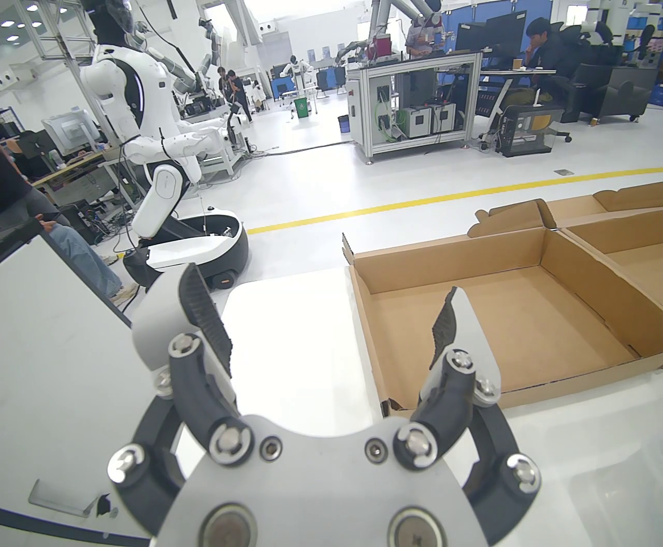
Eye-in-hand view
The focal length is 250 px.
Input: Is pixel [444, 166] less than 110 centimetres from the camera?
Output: nope
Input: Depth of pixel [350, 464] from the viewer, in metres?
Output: 0.055 metres
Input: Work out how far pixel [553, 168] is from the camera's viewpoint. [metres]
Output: 2.100 metres
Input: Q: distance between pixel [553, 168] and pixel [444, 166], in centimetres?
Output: 94.3 centimetres
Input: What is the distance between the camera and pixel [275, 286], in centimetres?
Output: 47.8 centimetres
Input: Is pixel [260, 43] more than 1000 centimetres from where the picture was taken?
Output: nope
